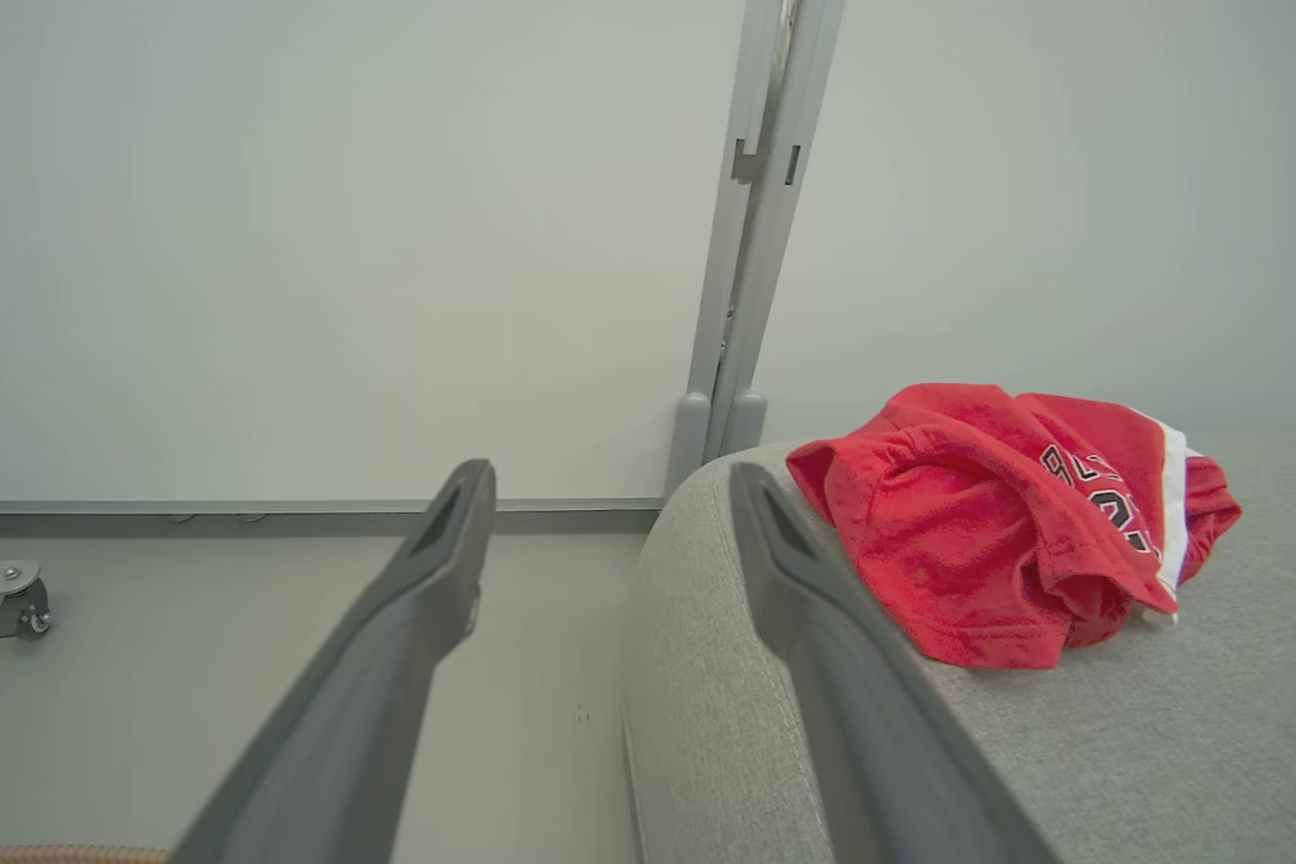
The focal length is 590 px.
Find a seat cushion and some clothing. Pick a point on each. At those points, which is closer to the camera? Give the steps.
Seat cushion: pixel (1170, 748), depth ≈ 21.6 cm
Clothing: pixel (1031, 511), depth ≈ 23.8 cm
Compare the depths: 21.6 < 23.8
Closer to the camera: seat cushion
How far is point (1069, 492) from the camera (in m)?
0.24
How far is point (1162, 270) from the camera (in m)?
0.64
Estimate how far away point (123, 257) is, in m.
0.54
